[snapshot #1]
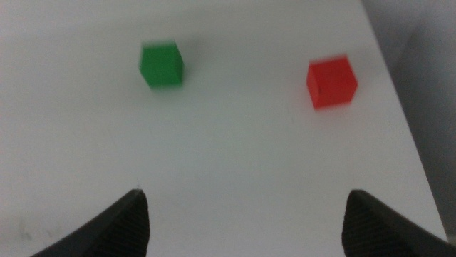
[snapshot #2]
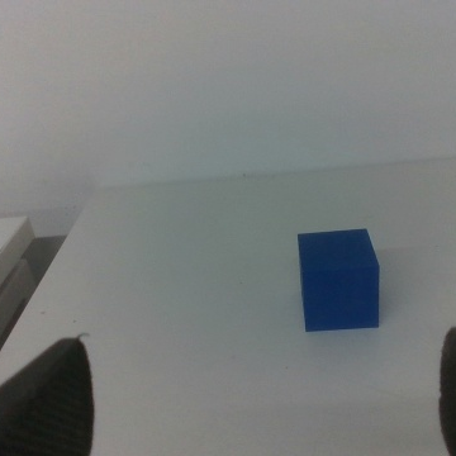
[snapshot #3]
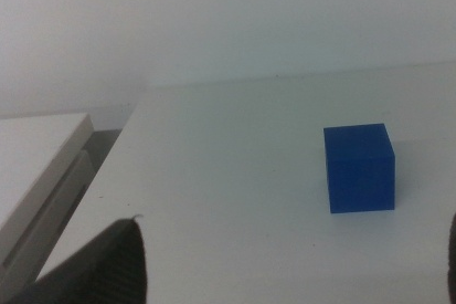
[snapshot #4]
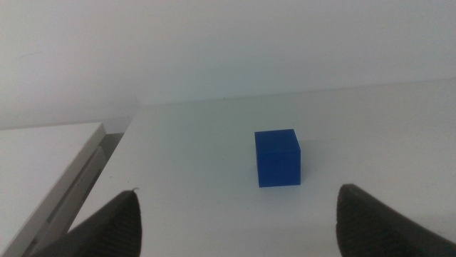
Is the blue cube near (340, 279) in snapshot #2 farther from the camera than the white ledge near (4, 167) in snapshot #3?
no

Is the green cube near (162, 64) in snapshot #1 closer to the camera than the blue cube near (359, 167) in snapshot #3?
no

